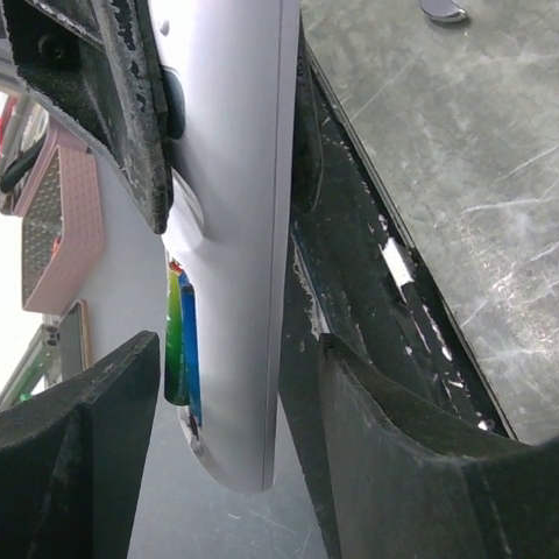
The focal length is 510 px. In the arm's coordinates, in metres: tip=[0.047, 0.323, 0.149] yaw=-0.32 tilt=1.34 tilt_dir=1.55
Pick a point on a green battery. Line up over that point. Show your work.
Green battery: pixel (176, 375)
Where the gripper would land: (482, 377)
Offset right in the image ≈ 0.002 m
Offset up in the image ≈ -0.012 m
Image right, in the arm's axes = (cos(yaw), sin(yaw)) = (cos(-0.32), sin(-0.32)) = (0.949, -0.315)
Image up, in the arm's axes = (-sin(yaw), cos(yaw)) = (0.315, 0.949)
Move = offset right * image right + offset up * image up = 0.002 * (0.949, -0.315) + (-0.012) * (0.315, 0.949) = (-0.002, -0.012) m
Target = tip + move = (0.047, 0.323) + (-0.002, -0.012) = (0.045, 0.311) m
Length of the move = sqrt((-0.002)^2 + (-0.012)^2) = 0.012 m
Already lined up (within 0.02 m)? 0.012 < 0.02, so yes
